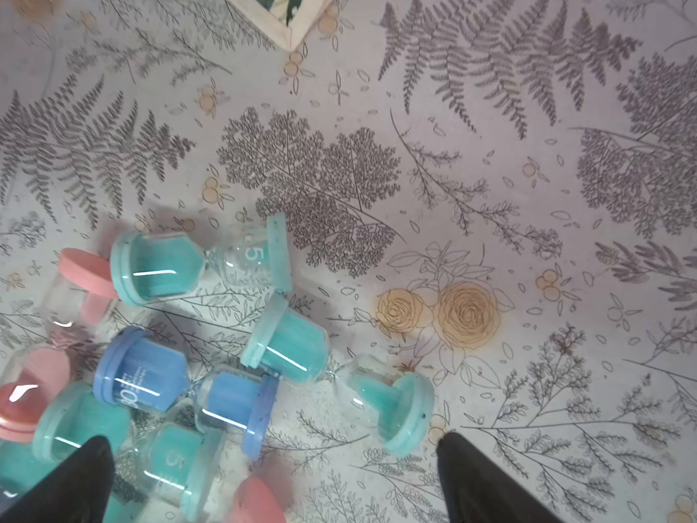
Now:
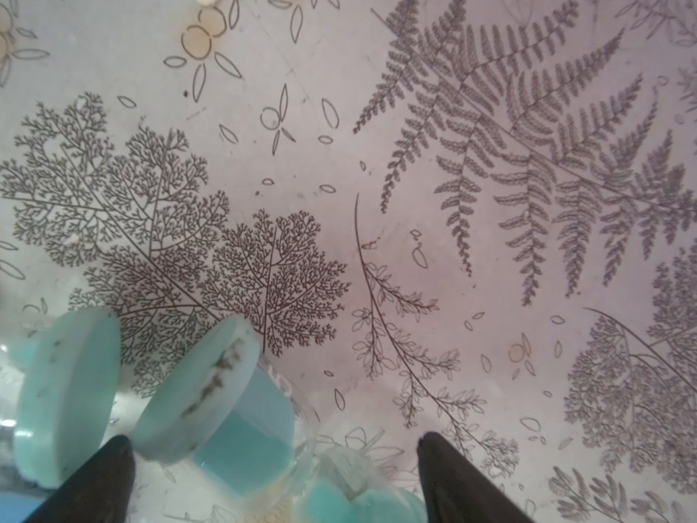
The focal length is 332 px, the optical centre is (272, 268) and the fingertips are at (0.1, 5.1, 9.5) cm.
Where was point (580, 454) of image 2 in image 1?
[614, 229]
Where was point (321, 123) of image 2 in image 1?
[360, 82]
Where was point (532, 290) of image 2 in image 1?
[523, 128]
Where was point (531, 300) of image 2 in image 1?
[525, 134]
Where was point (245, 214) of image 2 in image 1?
[332, 138]
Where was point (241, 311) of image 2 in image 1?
[342, 189]
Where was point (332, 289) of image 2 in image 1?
[390, 163]
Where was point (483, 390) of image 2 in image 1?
[513, 200]
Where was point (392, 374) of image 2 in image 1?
[444, 203]
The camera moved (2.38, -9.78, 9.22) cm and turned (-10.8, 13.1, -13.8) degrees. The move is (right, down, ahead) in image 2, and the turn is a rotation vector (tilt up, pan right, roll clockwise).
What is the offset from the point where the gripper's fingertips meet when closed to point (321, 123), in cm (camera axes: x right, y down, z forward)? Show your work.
Same point in image 1: (360, 82)
Lens distortion: small, but non-square pixels can throw off triangulation
Estimated depth: about 11.6 cm
Right of the camera: about 1.7 cm
Down from the camera: about -4.7 cm
From the fingertips = (right, down, depth) - fingertips = (1.7, -4.7, 11.6) - (0.1, 5.1, 9.5) = (1.6, -9.8, 2.1) cm
Between the fingers? no
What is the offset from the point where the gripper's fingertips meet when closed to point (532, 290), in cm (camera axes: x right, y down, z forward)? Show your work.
Same point in image 1: (523, 128)
Lens distortion: small, but non-square pixels can throw off triangulation
Estimated depth: about 13.5 cm
Right of the camera = (x - centre x) * depth / focal length = (532 - 272) * 13.5 / 332 = 10.6 cm
Down from the camera = (y - centre y) * depth / focal length = (290 - 268) * 13.5 / 332 = 0.9 cm
From the fingertips = (right, down, depth) - fingertips = (10.6, 0.9, 13.5) - (0.1, 5.1, 9.5) = (10.5, -4.2, 4.0) cm
Between the fingers? no
